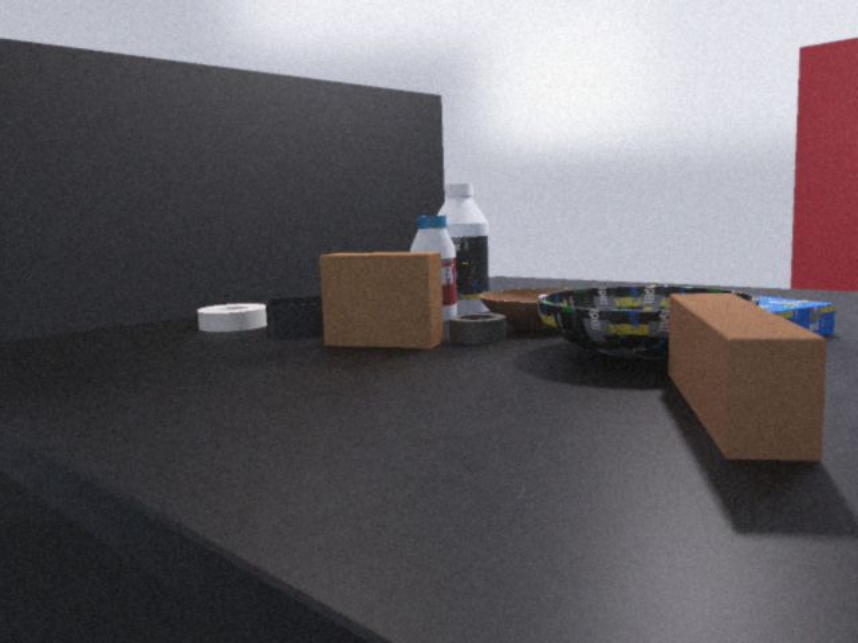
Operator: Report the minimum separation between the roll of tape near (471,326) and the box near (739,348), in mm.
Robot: around 175 mm
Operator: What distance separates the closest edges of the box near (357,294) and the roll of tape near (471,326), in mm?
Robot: around 9 mm
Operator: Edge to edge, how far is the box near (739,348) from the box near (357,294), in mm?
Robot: around 196 mm
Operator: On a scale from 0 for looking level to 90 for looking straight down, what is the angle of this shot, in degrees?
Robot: around 8°
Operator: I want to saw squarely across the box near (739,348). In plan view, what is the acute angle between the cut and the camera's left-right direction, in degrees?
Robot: around 10°
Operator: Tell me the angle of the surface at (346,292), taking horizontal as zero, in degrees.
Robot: around 90°
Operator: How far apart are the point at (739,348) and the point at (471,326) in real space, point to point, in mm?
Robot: around 323 mm
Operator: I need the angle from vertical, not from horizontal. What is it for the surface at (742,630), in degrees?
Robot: around 90°
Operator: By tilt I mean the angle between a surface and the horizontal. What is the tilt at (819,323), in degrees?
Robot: around 90°
